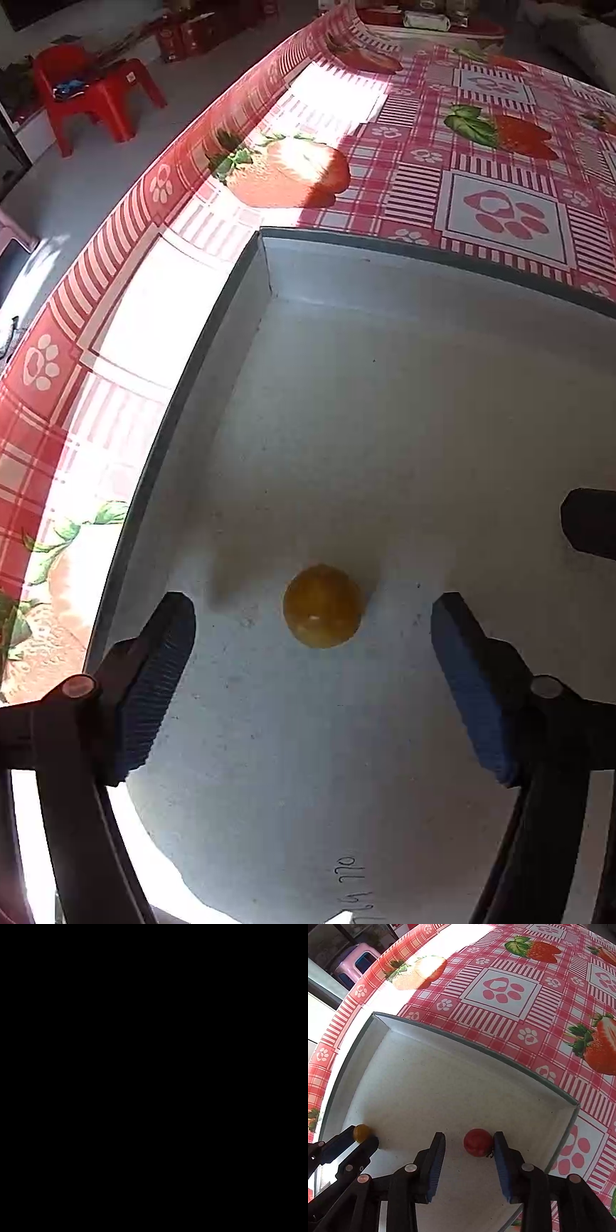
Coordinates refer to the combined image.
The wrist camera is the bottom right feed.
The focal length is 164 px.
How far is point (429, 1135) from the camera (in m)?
0.139
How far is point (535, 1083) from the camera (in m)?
0.105
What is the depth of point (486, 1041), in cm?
14.6
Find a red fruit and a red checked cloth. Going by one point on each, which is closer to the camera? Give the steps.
Red fruit: at (479, 1142), depth ≈ 11.6 cm
Red checked cloth: at (525, 981), depth ≈ 14.9 cm
Comparison: 11.6 < 14.9
Answer: red fruit
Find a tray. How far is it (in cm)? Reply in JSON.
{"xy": [472, 1042], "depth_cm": 11.3}
